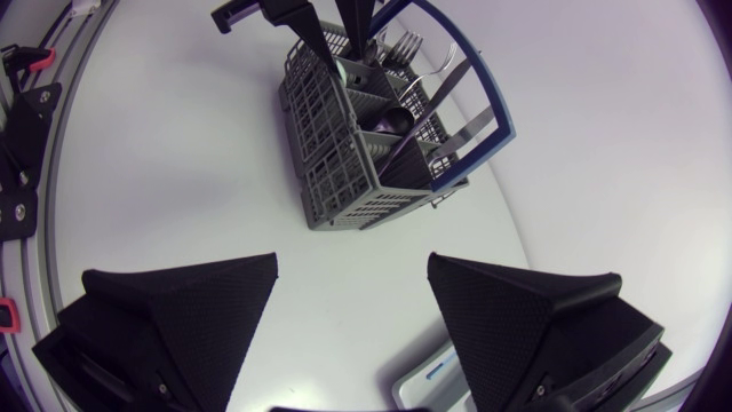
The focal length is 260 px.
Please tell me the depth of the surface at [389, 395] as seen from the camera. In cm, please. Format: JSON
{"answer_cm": 23.5}

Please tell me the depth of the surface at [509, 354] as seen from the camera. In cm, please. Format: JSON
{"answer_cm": 4.8}

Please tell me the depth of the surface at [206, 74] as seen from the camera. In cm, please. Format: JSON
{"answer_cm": 27.2}

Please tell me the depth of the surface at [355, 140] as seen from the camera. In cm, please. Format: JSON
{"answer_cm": 20.3}

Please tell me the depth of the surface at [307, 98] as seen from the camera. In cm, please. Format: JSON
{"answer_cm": 25.5}

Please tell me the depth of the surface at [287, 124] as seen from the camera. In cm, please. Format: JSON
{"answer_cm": 31.4}

